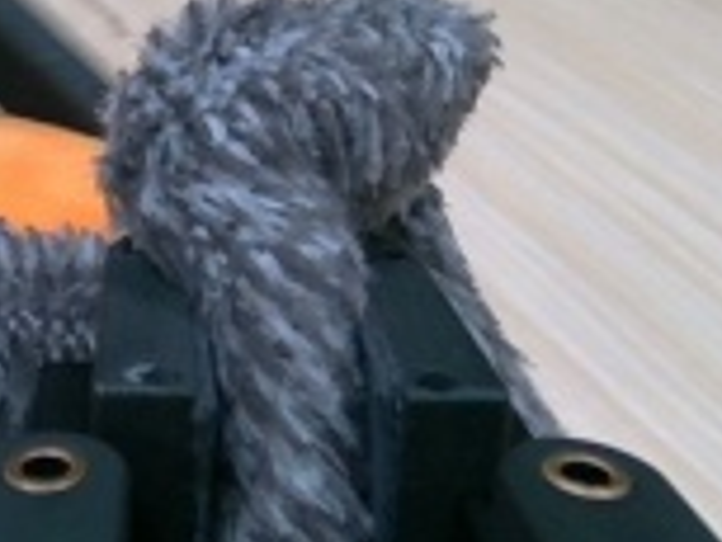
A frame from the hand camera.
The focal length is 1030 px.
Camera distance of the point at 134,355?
7.5cm
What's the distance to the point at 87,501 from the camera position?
6.4cm
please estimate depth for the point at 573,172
35.7cm
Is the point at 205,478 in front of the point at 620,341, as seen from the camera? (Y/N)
Y
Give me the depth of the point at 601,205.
34.6cm
